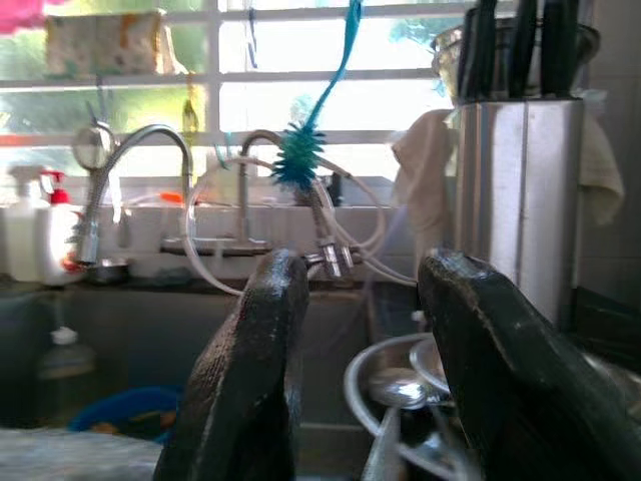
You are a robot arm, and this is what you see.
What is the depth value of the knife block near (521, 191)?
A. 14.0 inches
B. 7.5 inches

A

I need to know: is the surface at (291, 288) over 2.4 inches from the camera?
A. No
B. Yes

B

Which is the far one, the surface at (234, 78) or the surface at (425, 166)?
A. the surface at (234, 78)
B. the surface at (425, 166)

A

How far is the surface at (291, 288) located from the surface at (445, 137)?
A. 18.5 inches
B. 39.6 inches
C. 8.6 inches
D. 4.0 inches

A

